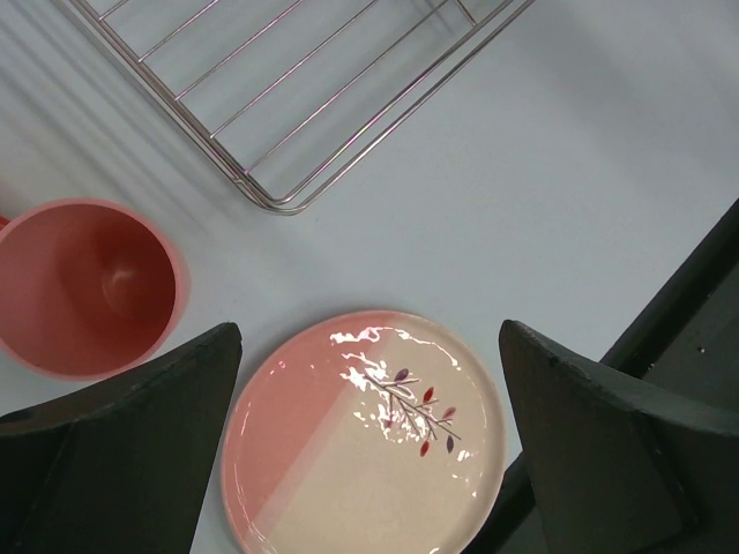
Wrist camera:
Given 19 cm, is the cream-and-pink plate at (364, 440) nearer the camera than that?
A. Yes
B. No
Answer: B.
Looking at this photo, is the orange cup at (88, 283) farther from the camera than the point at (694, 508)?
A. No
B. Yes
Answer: B.
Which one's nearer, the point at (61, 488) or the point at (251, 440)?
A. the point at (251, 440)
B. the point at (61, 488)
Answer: B.
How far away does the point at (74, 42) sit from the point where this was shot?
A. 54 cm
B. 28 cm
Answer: B.
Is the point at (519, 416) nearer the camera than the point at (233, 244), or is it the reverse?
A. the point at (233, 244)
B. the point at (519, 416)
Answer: B.
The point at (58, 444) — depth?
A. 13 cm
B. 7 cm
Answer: B.
